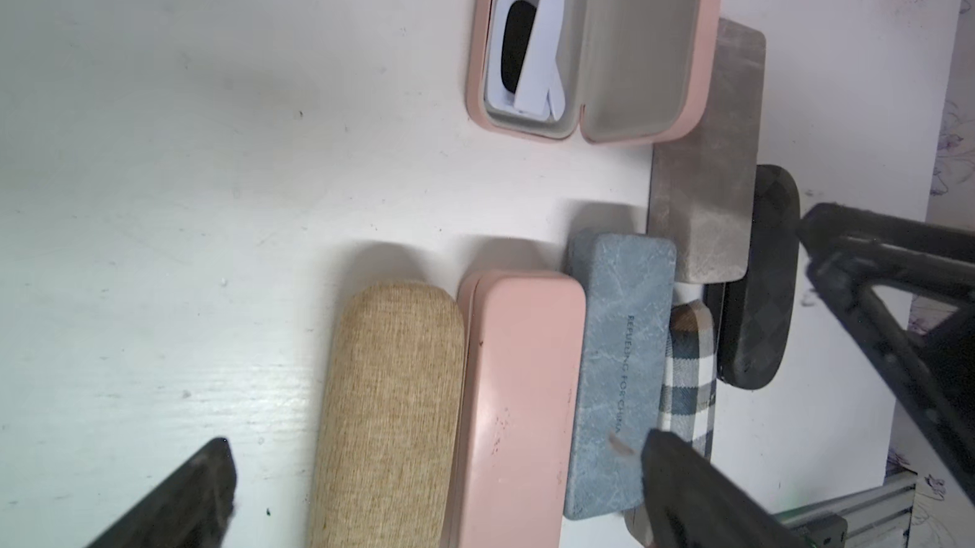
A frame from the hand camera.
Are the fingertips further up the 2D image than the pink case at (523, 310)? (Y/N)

N

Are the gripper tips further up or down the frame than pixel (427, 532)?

up

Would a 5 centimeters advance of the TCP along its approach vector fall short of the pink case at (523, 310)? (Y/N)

Y

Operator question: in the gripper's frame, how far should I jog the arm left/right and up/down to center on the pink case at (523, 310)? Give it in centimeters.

right: 4.0 centimeters; down: 4.9 centimeters

